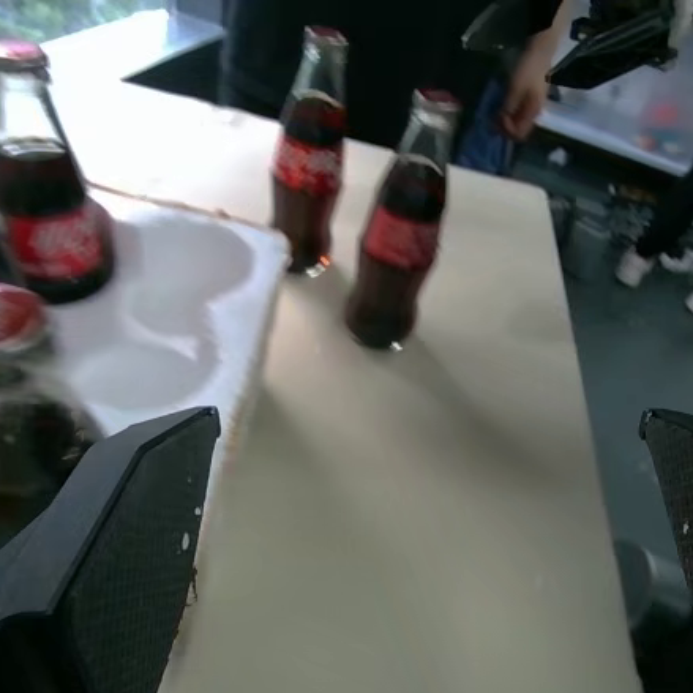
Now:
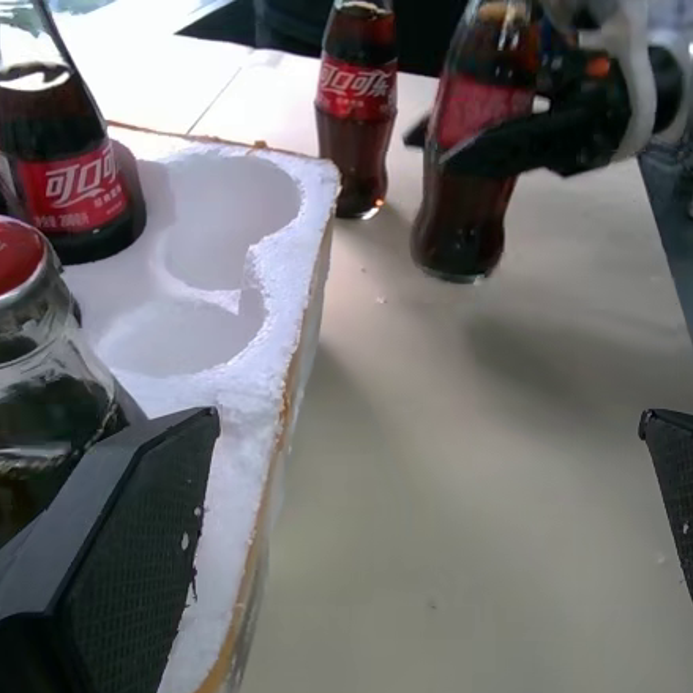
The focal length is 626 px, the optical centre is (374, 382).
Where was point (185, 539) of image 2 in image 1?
on the gripper
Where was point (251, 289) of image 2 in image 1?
[206, 339]
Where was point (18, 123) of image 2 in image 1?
[14, 185]
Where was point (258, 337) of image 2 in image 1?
[209, 380]
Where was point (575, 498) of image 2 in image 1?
[475, 531]
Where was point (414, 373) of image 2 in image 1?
[344, 417]
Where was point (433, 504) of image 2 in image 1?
[353, 531]
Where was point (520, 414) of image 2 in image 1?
[434, 457]
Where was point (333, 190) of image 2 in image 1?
[282, 258]
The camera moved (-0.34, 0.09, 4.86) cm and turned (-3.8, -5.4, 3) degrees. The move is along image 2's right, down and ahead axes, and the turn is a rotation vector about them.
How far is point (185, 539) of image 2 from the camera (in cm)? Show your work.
Same point in image 1: it moves with the camera, so can't triangulate
Depth by eye ≈ 8.6 cm
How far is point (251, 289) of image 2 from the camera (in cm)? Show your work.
Same point in image 1: (206, 339)
Lens distortion: small
With the camera's turn undone = (206, 339) rotated by (3.8, 5.4, -3) degrees = (264, 306)
Parallax in y = 306 - 289 = 17 px
Pixels from centre = 306 - 382 = -76 px
Depth = (focal length × move down - pixels from centre × move ahead) / parallax = (626 × 0.09 - (-76) × 4.86) / 17 = (56.34 - (-369.36)) / 17 = 425.7 / 17 = 25.0 cm
